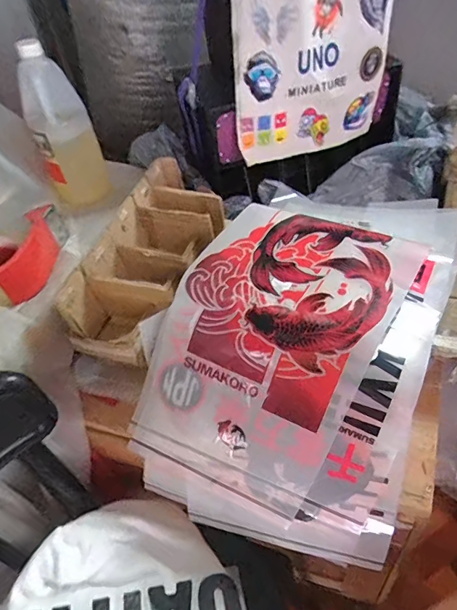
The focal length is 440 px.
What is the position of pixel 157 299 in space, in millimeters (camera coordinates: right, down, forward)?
(-96, -5, 616)

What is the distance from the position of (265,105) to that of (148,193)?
246 millimetres

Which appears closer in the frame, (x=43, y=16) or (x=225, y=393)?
(x=225, y=393)

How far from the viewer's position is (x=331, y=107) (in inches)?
31.63

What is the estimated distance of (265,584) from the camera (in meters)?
0.917

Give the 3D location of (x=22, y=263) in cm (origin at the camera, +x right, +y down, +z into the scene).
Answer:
(-28.2, -5.4, 64.7)

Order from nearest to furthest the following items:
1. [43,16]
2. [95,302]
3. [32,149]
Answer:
[95,302] → [32,149] → [43,16]

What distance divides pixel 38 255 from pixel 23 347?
146 millimetres

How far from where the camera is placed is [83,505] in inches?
24.45

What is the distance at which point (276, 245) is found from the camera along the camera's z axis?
605 millimetres

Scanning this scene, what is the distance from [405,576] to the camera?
90.3 centimetres

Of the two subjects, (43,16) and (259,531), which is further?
(43,16)

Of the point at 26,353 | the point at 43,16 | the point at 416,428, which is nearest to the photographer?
the point at 416,428

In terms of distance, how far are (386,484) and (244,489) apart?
18.0 centimetres

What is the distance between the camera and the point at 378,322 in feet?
1.651

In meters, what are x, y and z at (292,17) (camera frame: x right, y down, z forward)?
(0.099, -0.423, 0.685)

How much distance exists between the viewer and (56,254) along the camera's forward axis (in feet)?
2.295

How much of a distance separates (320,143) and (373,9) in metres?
0.214

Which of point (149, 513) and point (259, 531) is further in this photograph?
point (149, 513)

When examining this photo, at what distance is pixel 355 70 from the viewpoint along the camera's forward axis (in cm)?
76.7

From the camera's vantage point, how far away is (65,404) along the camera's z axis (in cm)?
63.5

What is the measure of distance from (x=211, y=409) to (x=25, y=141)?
0.517 m

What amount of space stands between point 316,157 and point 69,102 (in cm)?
43.1
